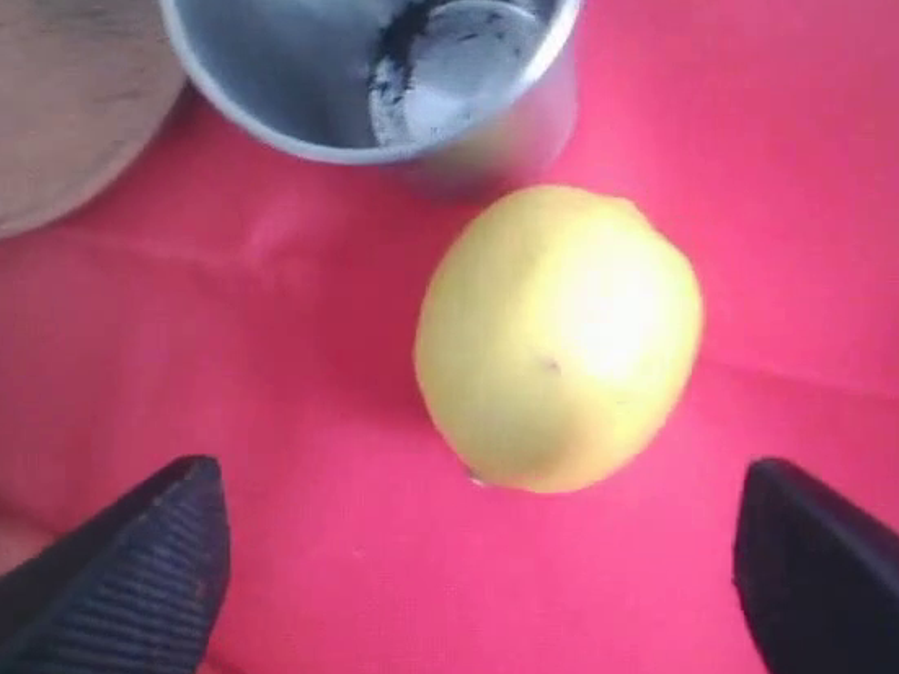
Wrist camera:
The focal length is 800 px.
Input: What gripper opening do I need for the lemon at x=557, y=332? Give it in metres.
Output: 0.060 metres
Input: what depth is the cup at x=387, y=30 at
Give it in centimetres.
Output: 21.7 centimetres
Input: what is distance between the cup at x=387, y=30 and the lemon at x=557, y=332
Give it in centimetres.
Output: 11.1 centimetres
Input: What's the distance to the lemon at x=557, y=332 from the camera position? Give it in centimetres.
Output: 14.7 centimetres
